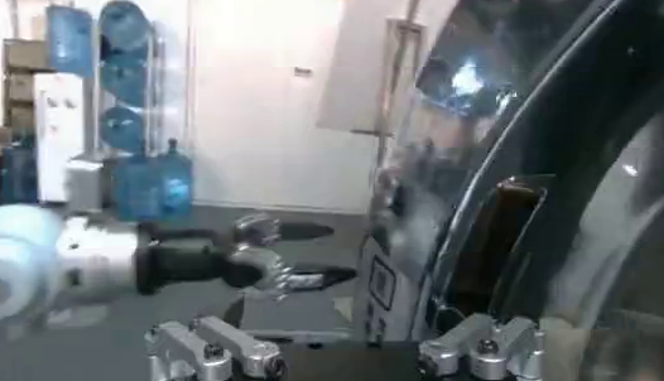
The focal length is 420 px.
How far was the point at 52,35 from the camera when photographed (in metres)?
2.601

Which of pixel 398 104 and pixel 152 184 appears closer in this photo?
pixel 398 104

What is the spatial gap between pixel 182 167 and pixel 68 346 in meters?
1.902

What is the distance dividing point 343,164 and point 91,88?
5.867ft

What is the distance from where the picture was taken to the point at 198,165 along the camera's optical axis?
313.8cm

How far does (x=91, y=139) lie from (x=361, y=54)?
2120mm

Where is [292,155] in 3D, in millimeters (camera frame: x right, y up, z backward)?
(-304, 259, -3170)

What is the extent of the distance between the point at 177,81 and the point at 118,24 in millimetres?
525

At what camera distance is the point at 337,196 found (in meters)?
3.203

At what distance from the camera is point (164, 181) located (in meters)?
2.794

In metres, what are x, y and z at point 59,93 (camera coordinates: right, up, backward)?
(-1.729, 0.612, -2.602)

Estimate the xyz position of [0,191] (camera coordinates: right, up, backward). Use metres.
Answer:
(-2.200, -0.003, -2.678)

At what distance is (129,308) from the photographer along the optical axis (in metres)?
1.474

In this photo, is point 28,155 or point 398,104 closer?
point 398,104

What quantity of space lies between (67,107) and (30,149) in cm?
38.2

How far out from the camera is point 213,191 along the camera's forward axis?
3.165 metres

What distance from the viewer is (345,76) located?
1.381m

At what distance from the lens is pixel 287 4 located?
3.044 meters

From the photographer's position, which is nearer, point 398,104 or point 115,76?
point 398,104

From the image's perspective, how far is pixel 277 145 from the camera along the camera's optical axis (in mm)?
3159

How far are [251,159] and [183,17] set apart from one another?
3.661ft
